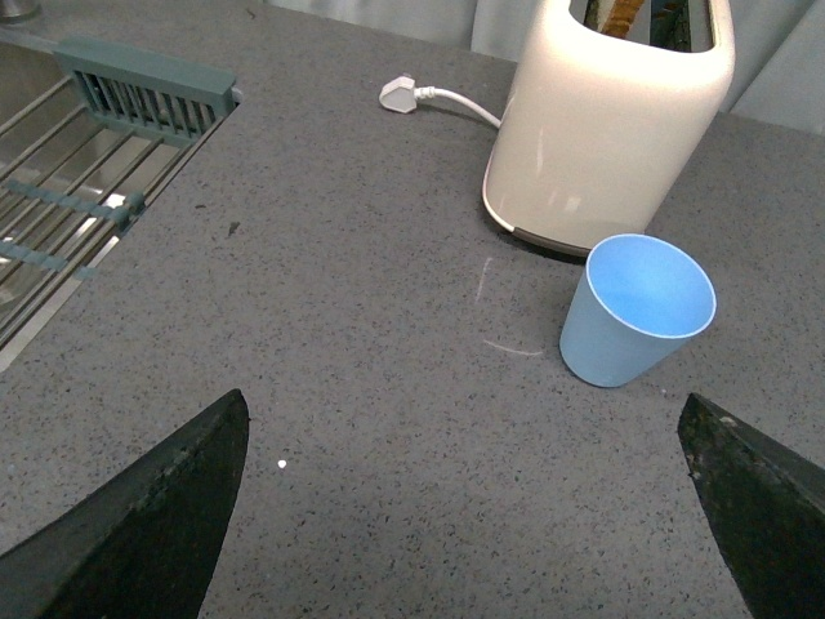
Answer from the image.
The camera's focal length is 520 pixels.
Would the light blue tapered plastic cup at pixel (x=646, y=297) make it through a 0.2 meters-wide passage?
yes
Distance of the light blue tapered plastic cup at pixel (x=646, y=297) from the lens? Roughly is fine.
14 inches from the camera.
